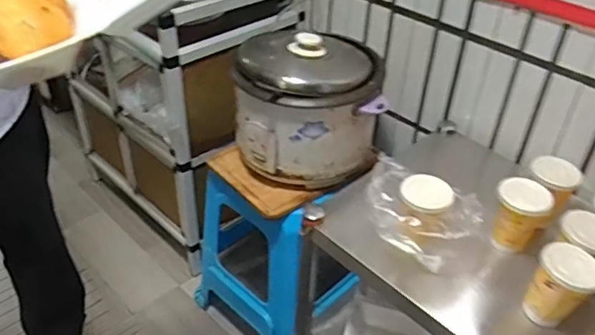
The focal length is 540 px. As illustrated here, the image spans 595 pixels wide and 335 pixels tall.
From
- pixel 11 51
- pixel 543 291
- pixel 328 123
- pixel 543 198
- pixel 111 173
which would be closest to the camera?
pixel 11 51

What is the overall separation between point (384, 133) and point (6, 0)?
94.4 centimetres

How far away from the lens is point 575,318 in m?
0.88

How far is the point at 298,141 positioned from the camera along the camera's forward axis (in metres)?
1.00

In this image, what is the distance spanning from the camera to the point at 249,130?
1037 mm

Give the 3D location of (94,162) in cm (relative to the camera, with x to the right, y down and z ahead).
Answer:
(-65.6, -1.5, 175.7)

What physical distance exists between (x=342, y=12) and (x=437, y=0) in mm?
242

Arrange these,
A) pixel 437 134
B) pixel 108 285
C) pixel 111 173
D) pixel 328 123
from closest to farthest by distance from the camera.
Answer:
pixel 328 123
pixel 437 134
pixel 108 285
pixel 111 173

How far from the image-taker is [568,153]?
39.72 inches

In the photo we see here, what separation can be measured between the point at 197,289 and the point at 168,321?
4.26 inches

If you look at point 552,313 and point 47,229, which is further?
point 47,229

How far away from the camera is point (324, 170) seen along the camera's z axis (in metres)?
1.04

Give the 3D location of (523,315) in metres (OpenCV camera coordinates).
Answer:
(0.326, 0.212, 0.782)

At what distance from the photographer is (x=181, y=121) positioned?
121.0 centimetres

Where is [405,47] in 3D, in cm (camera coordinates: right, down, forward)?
(22.9, -25.5, 115.7)

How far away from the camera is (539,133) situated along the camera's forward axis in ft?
3.35

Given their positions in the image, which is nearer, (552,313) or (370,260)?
(552,313)

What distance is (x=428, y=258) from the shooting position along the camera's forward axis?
80.9 centimetres

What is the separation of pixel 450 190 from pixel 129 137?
943mm

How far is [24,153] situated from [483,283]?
0.78 metres

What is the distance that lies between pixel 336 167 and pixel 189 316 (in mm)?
649

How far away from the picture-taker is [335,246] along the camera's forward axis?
0.89 metres

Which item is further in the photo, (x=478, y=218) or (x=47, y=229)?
(x=47, y=229)
